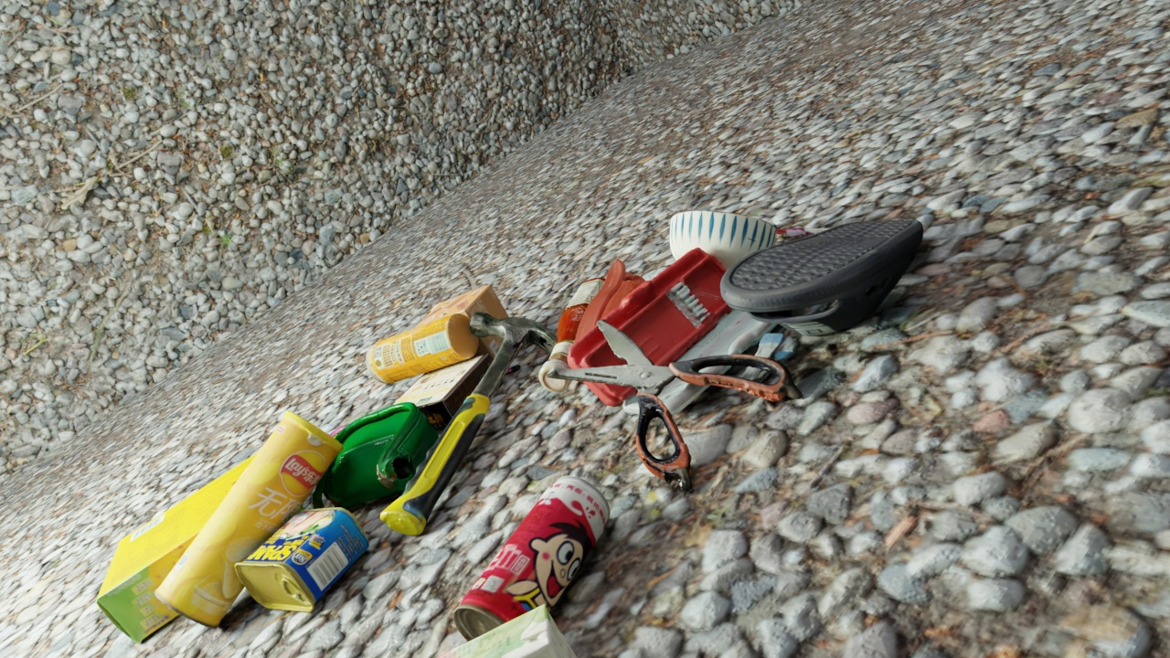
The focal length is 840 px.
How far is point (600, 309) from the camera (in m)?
0.849
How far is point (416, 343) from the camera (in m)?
1.026
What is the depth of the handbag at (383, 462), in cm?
90.7
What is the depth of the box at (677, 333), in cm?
80.5
